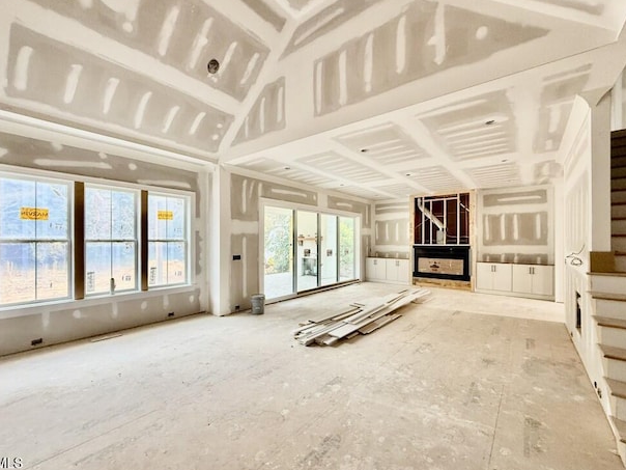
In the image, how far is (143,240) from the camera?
15.3 feet

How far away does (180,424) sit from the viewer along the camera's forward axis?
2179 millimetres

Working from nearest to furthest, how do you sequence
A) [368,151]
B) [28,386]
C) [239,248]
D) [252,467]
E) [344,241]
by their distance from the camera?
1. [252,467]
2. [28,386]
3. [368,151]
4. [239,248]
5. [344,241]

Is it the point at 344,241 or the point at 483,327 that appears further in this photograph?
the point at 344,241

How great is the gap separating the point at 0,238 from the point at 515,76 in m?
5.79

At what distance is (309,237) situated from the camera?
833cm

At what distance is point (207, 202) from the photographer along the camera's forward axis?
5.47 metres

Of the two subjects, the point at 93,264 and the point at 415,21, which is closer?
the point at 415,21

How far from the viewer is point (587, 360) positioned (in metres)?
2.99

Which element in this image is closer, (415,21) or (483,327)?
(415,21)

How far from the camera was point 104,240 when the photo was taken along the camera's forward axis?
4243 mm

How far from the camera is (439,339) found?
13.2ft

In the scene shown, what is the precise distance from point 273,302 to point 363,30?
5103mm

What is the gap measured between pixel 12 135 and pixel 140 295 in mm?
2599

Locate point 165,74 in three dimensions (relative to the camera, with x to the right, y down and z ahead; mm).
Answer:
(-1786, -1944, 3469)

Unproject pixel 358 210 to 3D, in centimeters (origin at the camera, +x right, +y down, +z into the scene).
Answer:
(148, -81, 930)

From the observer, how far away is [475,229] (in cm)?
789

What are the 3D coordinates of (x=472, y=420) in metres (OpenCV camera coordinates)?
(1.25, 1.45, 2.21)

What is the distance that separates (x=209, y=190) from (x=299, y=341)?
3.30 metres

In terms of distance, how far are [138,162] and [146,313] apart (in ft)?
8.07

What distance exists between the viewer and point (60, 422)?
2214 millimetres

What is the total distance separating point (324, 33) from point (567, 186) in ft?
14.4

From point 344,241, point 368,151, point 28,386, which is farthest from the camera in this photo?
point 344,241
